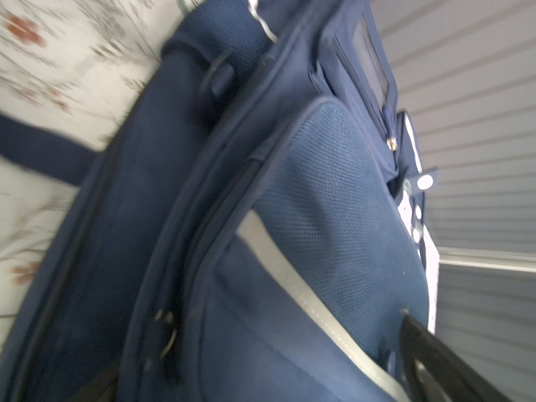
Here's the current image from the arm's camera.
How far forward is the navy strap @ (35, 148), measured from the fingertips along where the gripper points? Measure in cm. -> Around 6.7cm.
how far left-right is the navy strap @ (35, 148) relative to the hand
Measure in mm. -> 142mm left.
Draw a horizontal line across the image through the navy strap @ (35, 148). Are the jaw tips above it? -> No.
